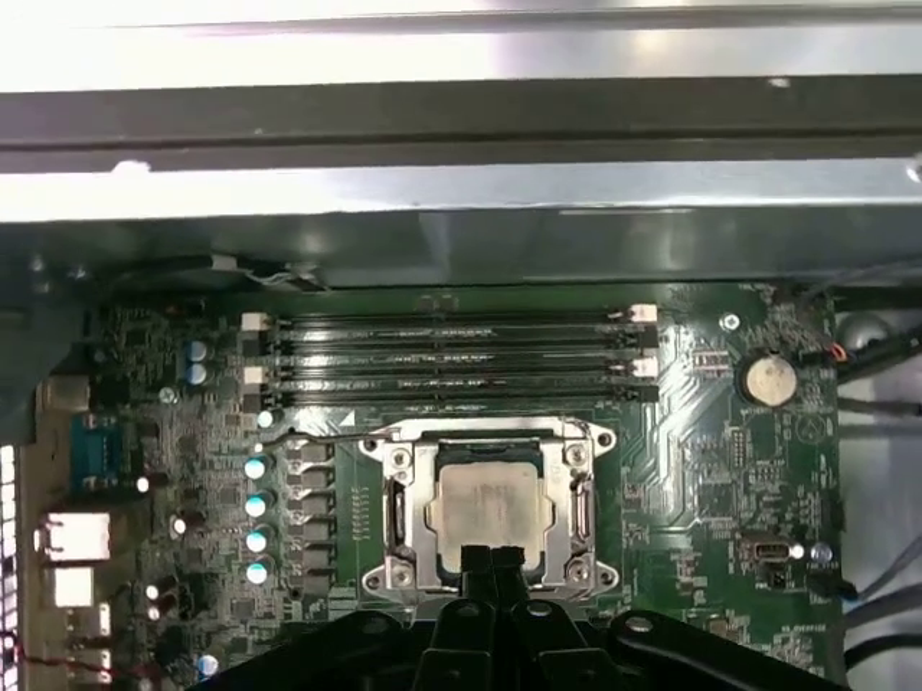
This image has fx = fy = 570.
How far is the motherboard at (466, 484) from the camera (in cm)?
22.5
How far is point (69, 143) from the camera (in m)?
0.082
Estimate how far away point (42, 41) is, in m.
0.256
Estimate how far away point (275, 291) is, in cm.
22.4
